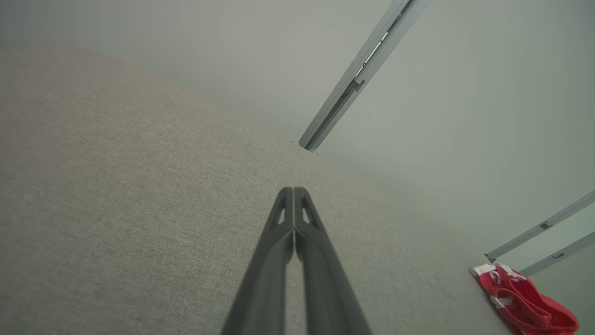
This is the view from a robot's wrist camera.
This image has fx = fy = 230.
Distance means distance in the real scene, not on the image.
Operator: distance point <259, 179> and point <162, 267>
A rough figure will do. Don't use digits.
Robot: one hundred fifty-three millimetres
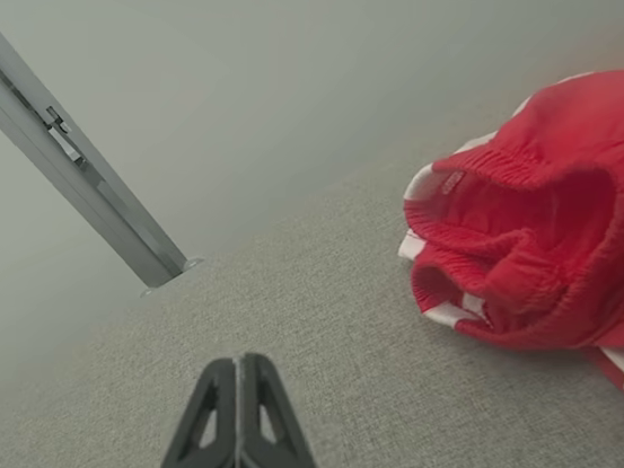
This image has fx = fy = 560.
Operator: distance point <181, 31> and point <346, 199>
A rough figure will do. Don't use digits.
Robot: three hundred fifty-six millimetres
